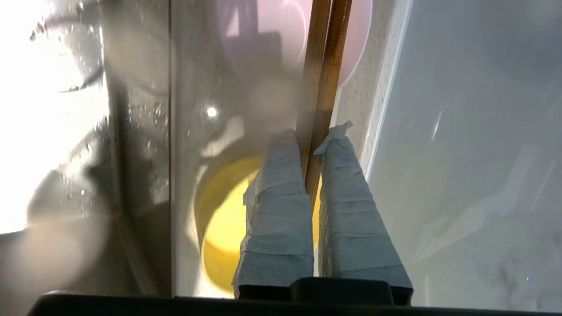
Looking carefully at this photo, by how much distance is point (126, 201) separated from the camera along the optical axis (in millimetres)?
408

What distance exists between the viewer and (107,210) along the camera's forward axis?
40.4cm

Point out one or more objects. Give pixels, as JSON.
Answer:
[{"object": "chopsticks", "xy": [325, 65]}, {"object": "pink bowl", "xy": [272, 35]}, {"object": "yellow-green bowl", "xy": [224, 219]}]
